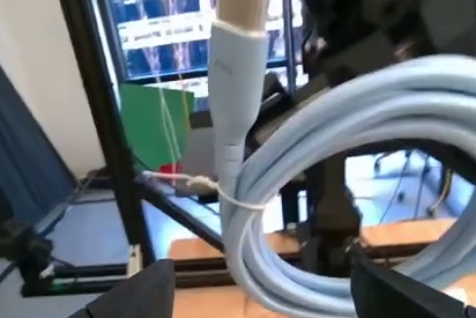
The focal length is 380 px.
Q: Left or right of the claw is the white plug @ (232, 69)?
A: left
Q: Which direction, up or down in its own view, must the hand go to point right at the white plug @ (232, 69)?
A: up
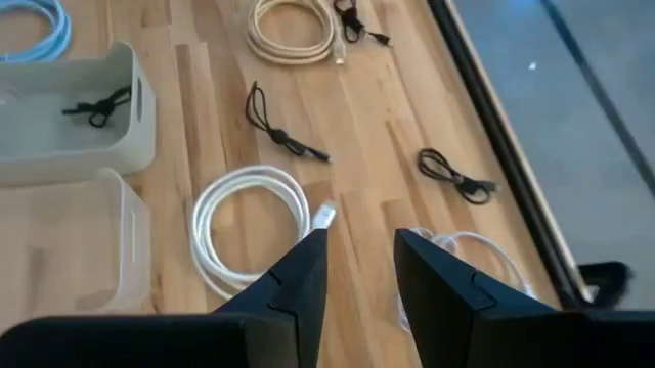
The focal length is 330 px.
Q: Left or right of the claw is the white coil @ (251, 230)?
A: left
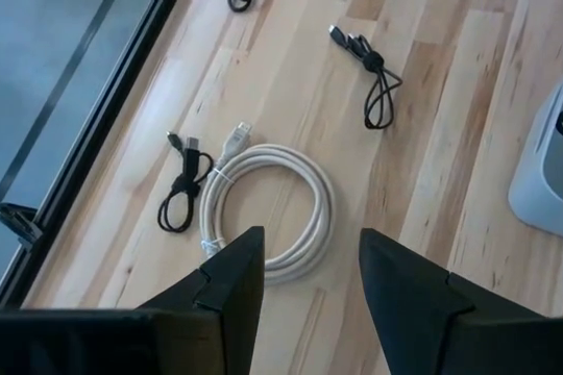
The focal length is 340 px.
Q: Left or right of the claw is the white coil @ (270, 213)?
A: left
